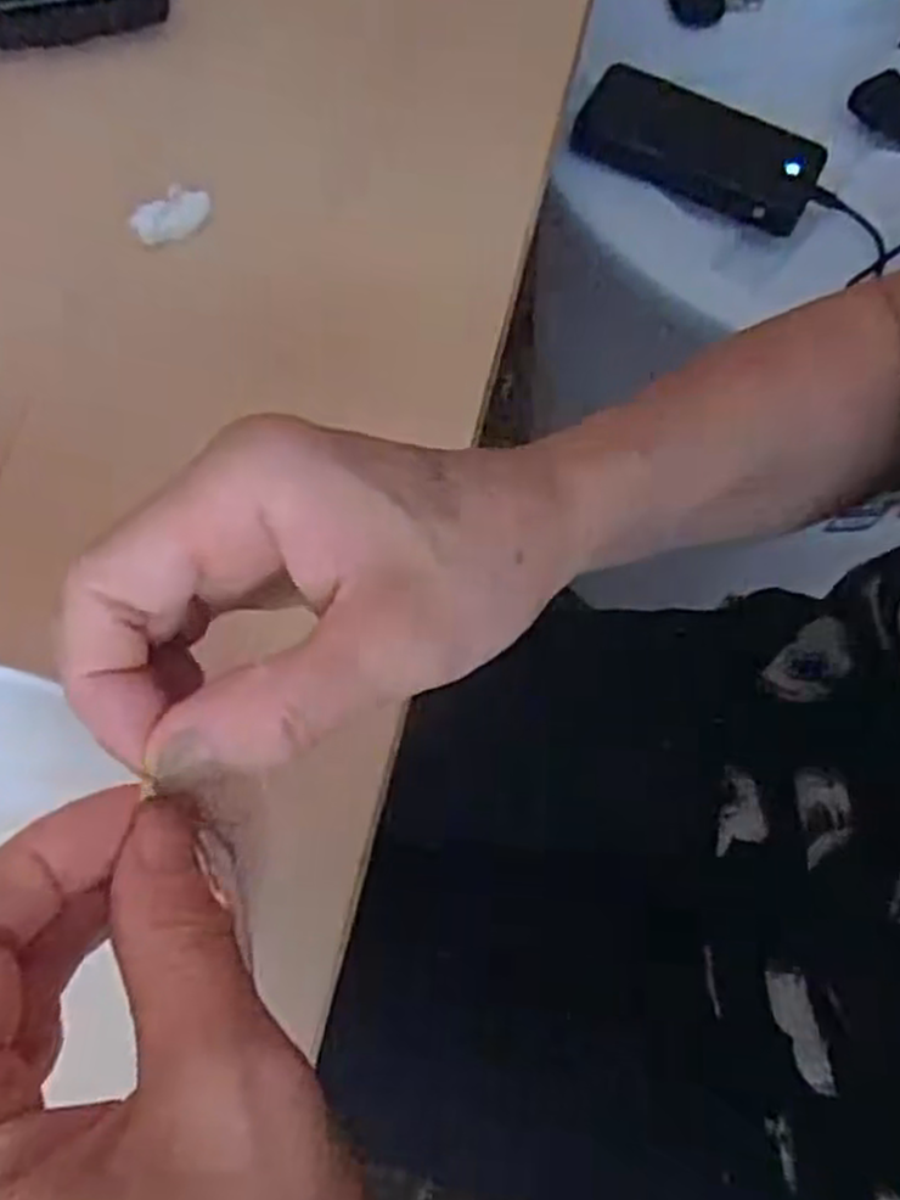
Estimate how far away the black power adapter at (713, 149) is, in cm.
61.2
